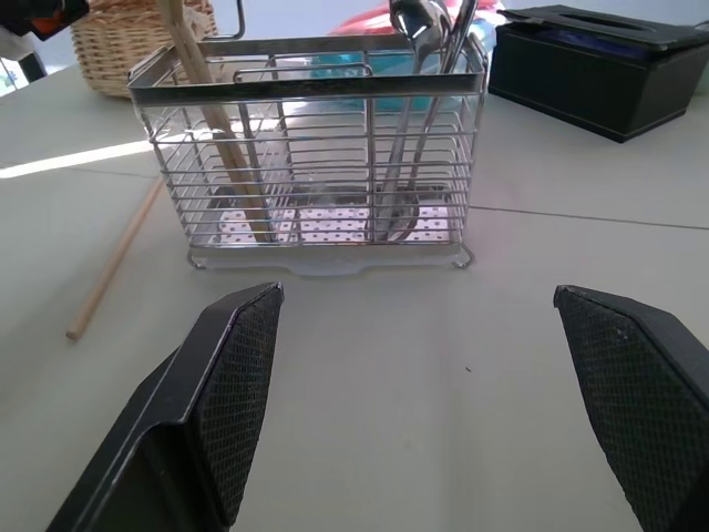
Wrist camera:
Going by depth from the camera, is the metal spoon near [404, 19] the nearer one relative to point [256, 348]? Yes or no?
no

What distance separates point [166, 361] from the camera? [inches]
about 2.6 inches

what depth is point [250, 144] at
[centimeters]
about 28.5 centimeters

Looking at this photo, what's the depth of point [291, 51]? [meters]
about 0.302 meters

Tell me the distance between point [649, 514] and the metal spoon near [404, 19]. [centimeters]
about 29.0 centimeters

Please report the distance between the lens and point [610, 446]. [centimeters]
about 7.7 centimeters

